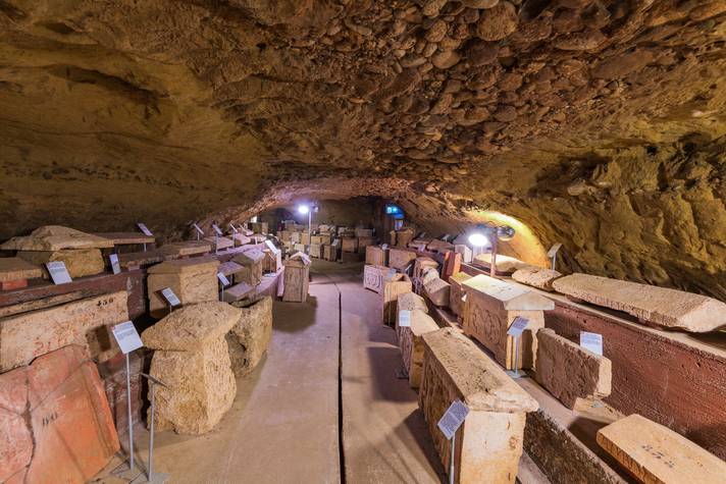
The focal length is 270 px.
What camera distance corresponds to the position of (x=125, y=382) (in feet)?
8.63

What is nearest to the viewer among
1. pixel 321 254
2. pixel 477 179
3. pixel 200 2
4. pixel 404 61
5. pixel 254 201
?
pixel 200 2

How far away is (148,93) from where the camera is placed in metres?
2.54

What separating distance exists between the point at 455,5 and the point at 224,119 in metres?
2.49

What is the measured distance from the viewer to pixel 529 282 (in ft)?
14.5

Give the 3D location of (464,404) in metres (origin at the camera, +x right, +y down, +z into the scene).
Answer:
(0.74, 1.19, 2.01)

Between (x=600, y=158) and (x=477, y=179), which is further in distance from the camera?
(x=477, y=179)

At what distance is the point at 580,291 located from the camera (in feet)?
11.3

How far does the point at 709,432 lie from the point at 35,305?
550 cm

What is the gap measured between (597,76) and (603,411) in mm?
3176

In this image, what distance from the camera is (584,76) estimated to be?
2.21 m

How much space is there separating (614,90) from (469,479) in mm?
3365

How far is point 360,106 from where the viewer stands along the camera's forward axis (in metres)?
2.94

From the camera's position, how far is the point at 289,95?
264 cm

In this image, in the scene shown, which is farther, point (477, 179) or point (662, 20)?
point (477, 179)

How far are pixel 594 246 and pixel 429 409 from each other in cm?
334

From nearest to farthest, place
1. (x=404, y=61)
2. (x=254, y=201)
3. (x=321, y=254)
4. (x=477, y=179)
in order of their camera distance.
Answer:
(x=404, y=61) < (x=477, y=179) < (x=254, y=201) < (x=321, y=254)

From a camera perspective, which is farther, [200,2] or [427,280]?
[427,280]

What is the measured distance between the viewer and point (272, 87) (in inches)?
99.1

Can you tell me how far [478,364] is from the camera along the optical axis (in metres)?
2.48

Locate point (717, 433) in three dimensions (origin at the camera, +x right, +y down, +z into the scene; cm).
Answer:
(281, 152, 218)

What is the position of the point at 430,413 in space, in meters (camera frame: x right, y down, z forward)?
(0.69, 1.73, 2.78)

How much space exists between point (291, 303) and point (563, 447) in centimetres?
565
